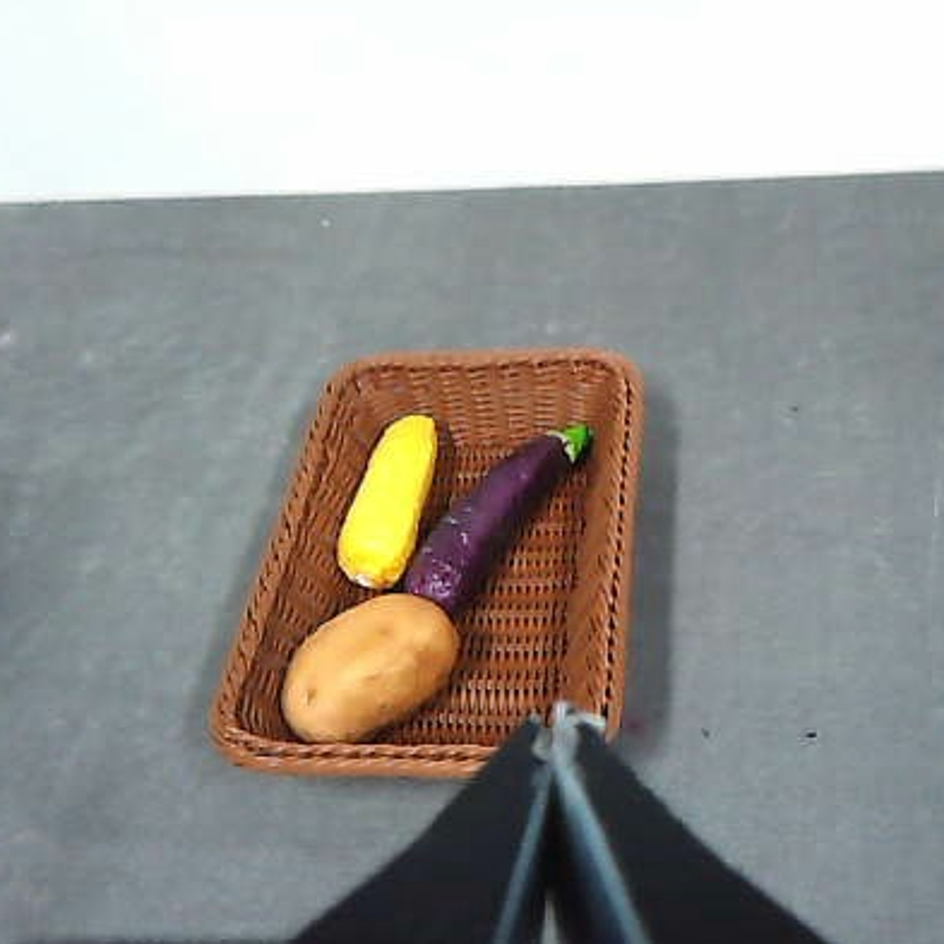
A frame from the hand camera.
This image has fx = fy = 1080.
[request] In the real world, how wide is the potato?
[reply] about 5.8 centimeters
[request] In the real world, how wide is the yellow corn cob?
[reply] about 3.6 centimeters
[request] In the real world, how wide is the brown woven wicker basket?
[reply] about 19.3 centimeters
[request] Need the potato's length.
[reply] about 8.9 centimeters
